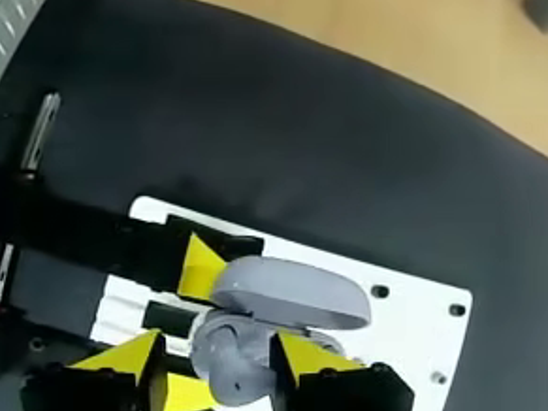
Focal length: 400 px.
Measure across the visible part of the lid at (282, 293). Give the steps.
Actual span ≈ 4.6 cm
Endpoints: (217, 280), (371, 311)
Span in pixels = sqrt((371 - 217)^2 + (311 - 280)^2) = 157 px
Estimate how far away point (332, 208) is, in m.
0.31
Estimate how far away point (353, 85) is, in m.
0.34
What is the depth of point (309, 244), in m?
0.30
